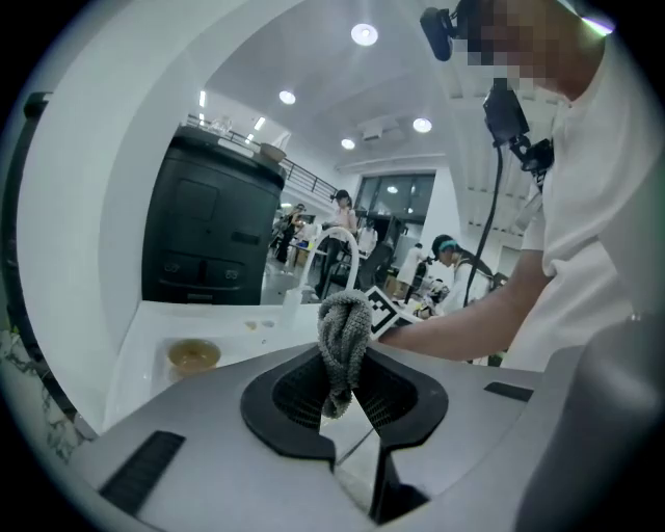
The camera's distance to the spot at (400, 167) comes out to 4.68 m.
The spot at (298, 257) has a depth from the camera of 3.80 m.
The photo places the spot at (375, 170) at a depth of 5.39 m.
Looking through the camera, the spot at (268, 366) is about 0.07 m away.
